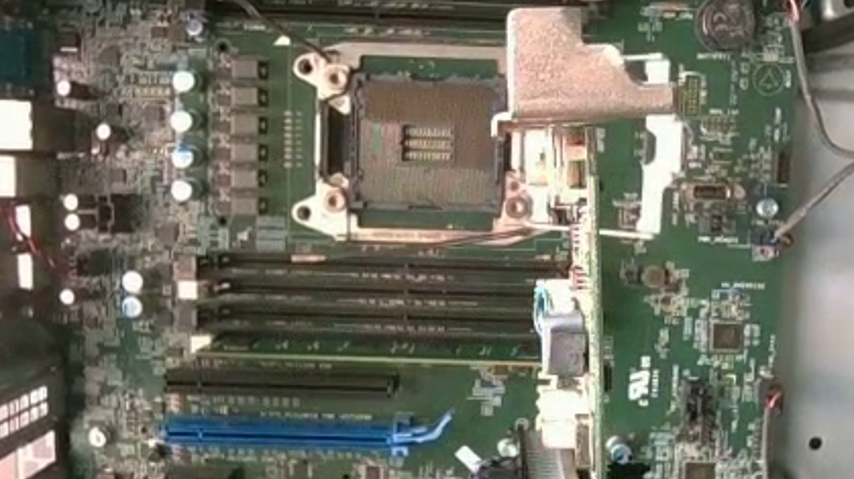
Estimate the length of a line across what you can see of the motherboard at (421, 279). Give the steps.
Actual size ≈ 28.3 cm
Endpoints: (53, 272), (776, 286)
Size in the image = √((776 − 53)² + (286 − 272)²) = 723 px
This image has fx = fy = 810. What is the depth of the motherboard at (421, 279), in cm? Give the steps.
Depth = focal length × actual size ÷ size in the image = 810 × 28.3 ÷ 723 = 31.7 cm
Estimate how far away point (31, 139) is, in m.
0.282
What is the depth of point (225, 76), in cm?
30.6
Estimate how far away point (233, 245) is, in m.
0.313
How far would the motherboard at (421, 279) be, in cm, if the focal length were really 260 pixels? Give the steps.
Depth = focal length × actual size ÷ size in the image = 260 × 28.3 ÷ 723 = 10.2 cm
